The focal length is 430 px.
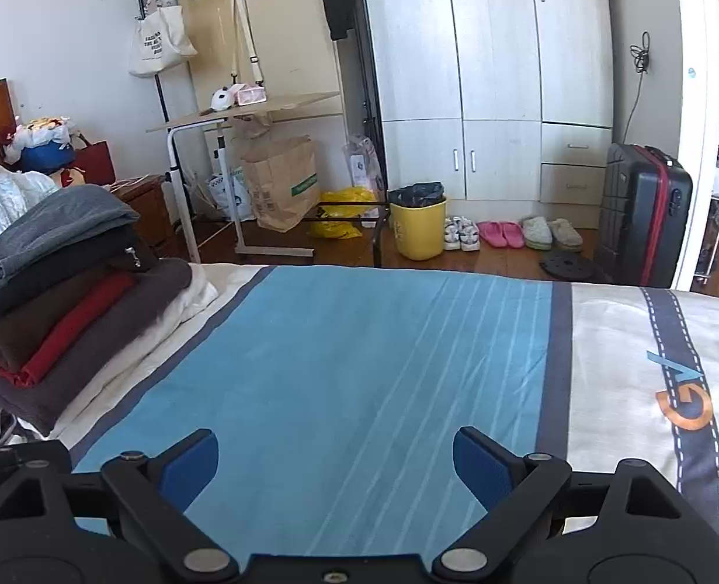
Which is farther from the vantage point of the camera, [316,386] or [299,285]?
[299,285]

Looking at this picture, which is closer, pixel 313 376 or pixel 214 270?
pixel 313 376

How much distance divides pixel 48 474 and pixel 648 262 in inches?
52.98

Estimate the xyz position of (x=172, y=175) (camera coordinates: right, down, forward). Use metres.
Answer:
(-0.635, -0.416, 1.380)

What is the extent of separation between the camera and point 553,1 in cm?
138.7

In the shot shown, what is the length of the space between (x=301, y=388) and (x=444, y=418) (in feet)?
0.55

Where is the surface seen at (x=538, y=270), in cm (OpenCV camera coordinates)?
(67.0, -9.1, 155.1)

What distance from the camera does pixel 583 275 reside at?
4.764 feet

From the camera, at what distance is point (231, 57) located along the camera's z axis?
6.045 ft

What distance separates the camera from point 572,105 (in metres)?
1.60

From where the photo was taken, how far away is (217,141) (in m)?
1.67

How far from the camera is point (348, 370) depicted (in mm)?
503

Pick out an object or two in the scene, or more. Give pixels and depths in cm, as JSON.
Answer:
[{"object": "yellow bin", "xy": [419, 226], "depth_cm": 160.0}, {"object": "brown paper bag", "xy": [282, 183], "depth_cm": 162.8}]

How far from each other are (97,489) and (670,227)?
1334 mm

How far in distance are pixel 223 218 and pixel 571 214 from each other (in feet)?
5.13

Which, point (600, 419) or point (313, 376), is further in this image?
point (313, 376)

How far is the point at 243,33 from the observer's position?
1770 millimetres

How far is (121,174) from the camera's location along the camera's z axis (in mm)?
1574
